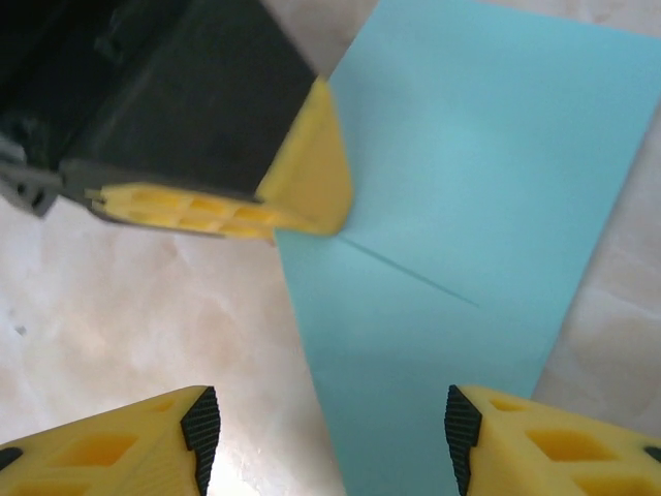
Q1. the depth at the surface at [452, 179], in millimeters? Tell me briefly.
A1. The camera sees the surface at [452, 179] at a depth of 138 mm.

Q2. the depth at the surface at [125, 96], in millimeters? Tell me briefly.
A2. The camera sees the surface at [125, 96] at a depth of 77 mm.

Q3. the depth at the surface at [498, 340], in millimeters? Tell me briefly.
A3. The camera sees the surface at [498, 340] at a depth of 122 mm.

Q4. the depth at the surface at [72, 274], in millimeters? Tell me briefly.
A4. The camera sees the surface at [72, 274] at a depth of 168 mm.

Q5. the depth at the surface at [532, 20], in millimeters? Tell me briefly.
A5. The camera sees the surface at [532, 20] at a depth of 146 mm.

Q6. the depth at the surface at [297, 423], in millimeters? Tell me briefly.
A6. The camera sees the surface at [297, 423] at a depth of 131 mm.

